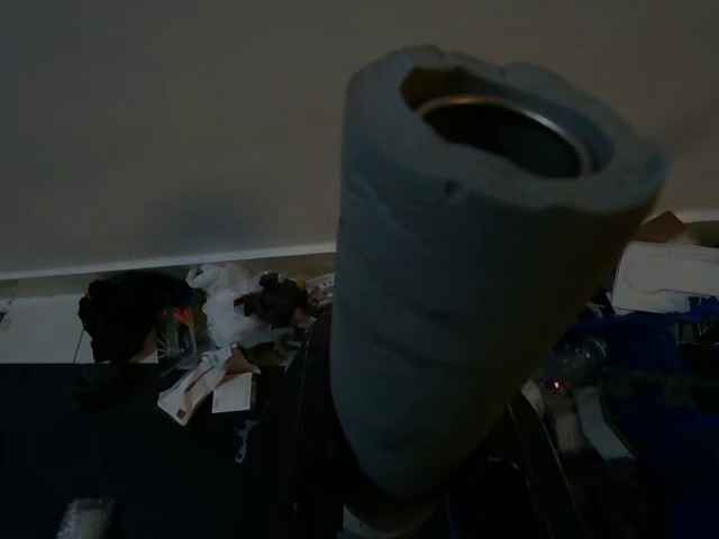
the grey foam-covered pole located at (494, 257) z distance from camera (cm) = 4.8
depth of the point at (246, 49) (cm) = 40.8
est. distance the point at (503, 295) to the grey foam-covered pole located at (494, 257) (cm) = 0.5
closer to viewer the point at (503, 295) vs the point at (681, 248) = point at (503, 295)
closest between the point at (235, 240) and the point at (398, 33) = point at (398, 33)
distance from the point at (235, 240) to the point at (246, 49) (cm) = 34.2
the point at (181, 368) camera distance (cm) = 74.4
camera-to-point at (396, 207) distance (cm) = 4.9
